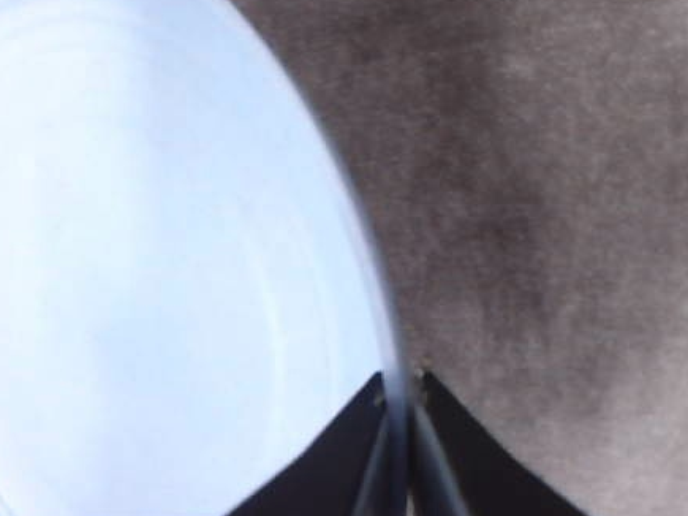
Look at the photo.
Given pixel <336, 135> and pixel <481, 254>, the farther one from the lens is pixel <336, 135>.
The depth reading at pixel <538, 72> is 20 cm.
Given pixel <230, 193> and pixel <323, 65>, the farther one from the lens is pixel <323, 65>.
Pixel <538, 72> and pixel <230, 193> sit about 10 cm from each other.
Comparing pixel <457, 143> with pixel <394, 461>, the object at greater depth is pixel <457, 143>.
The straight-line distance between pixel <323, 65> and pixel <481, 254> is 9 cm.
